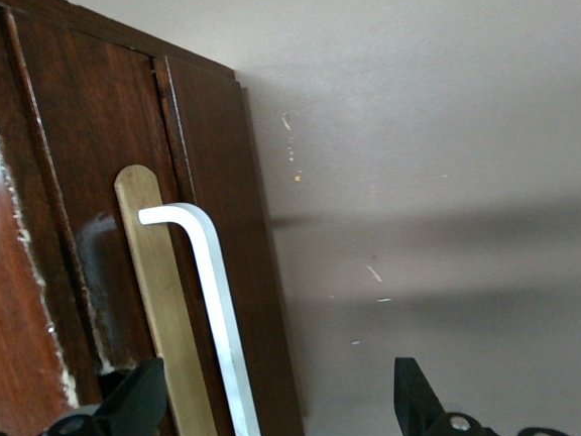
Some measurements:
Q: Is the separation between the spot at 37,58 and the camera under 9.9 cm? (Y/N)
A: N
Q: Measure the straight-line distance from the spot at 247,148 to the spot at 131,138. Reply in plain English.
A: Just about 13.4 cm.
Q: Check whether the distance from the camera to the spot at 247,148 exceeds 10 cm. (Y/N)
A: Y
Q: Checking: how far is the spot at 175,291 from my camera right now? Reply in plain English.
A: 20.0 cm.
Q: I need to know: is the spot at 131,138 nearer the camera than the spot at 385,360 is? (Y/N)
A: Y
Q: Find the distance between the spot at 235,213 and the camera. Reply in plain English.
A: It's roughly 27.5 cm from the lens.
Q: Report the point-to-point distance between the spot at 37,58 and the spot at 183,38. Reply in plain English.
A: They're about 20.9 cm apart.
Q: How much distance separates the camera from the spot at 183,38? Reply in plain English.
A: Roughly 32.9 cm from the viewpoint.
